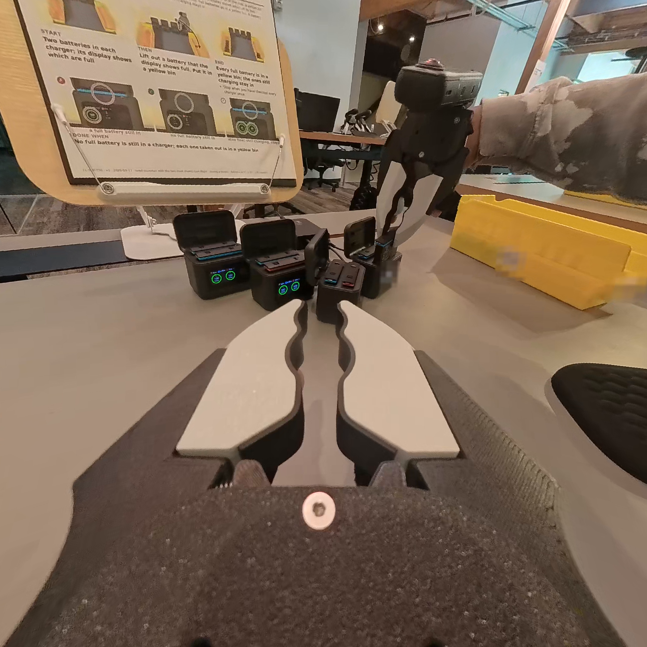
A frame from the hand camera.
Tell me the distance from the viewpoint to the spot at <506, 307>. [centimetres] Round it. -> The depth is 40 centimetres.
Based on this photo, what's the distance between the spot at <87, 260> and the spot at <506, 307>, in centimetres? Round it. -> Roughly 62 centimetres in a straight line.
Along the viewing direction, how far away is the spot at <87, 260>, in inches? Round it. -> Estimated at 16 inches.
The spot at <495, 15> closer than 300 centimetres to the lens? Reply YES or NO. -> NO
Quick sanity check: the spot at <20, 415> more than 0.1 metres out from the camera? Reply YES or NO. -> YES
